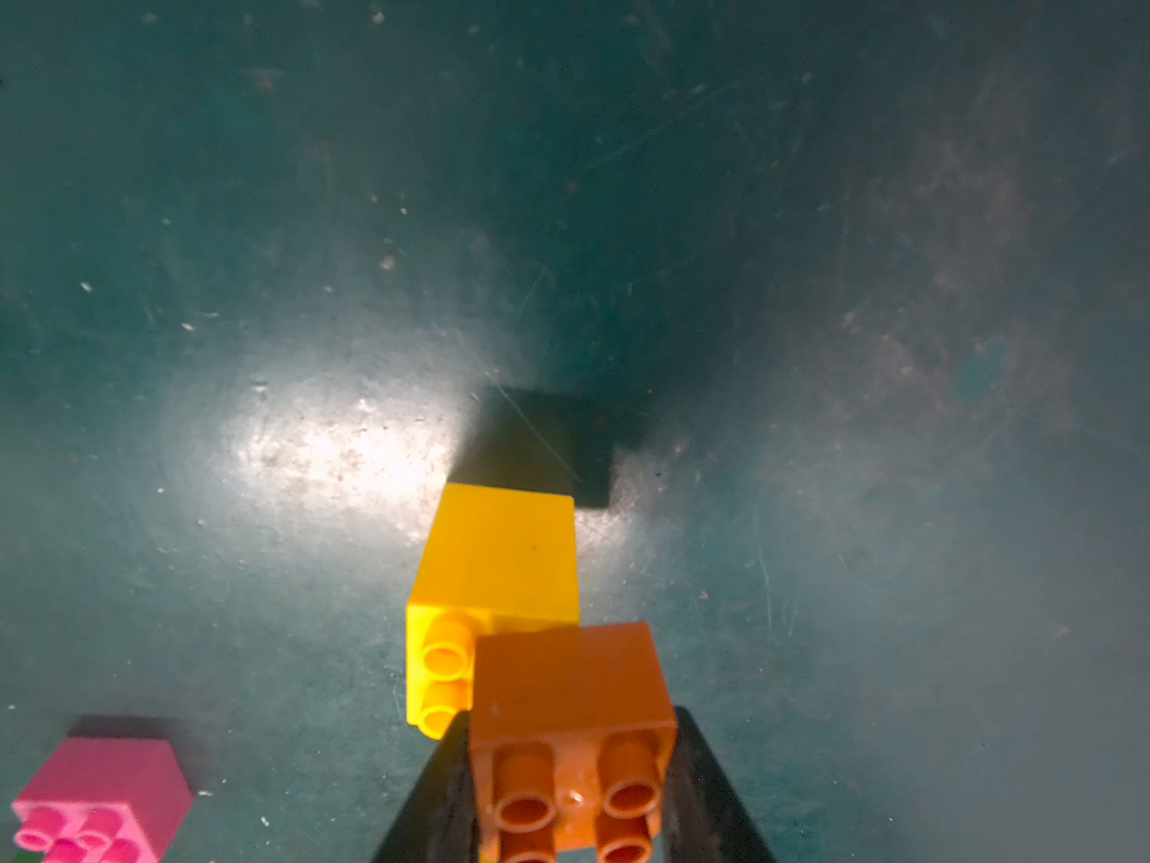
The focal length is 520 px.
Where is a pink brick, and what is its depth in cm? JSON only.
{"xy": [100, 807], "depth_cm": 15.0}
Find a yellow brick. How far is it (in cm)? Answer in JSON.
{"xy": [496, 576], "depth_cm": 10.1}
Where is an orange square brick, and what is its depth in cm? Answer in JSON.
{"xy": [573, 727], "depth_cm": 7.1}
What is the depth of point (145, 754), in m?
0.162
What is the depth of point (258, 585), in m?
0.141
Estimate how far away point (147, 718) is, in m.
0.163
